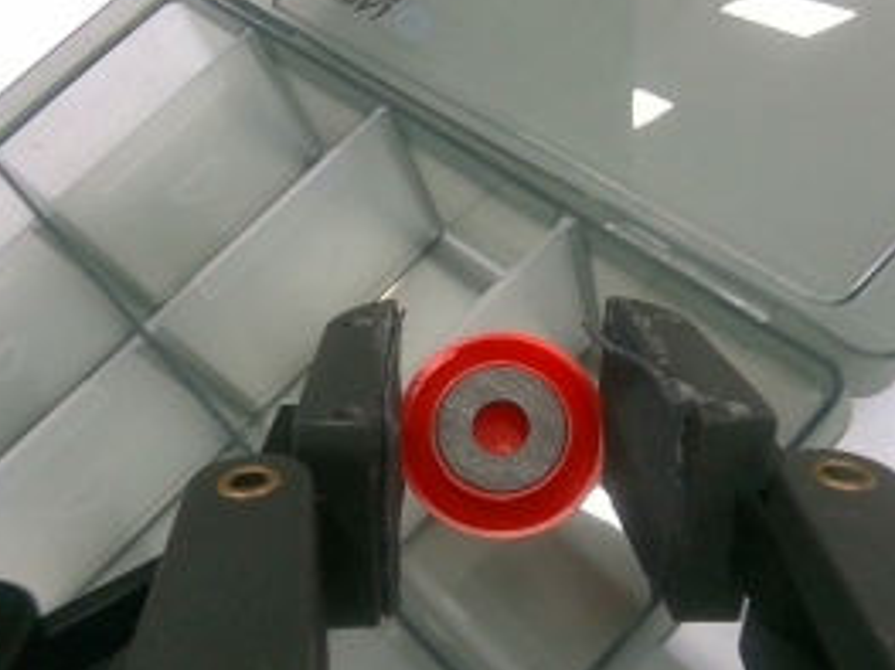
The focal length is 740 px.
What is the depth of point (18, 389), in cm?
17.9
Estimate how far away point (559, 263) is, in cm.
12.8
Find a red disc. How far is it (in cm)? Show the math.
Pixel: (505, 491)
Endpoints: (501, 335), (501, 535)
Size in the image = 535 - 335 = 200 px
Physical size: about 2.5 cm
Depth = focal length * physical size / size in the image = 740 * 2.5 / 200 = 9.2 cm
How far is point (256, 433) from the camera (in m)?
0.17
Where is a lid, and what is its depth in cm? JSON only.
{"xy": [777, 110], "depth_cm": 17.0}
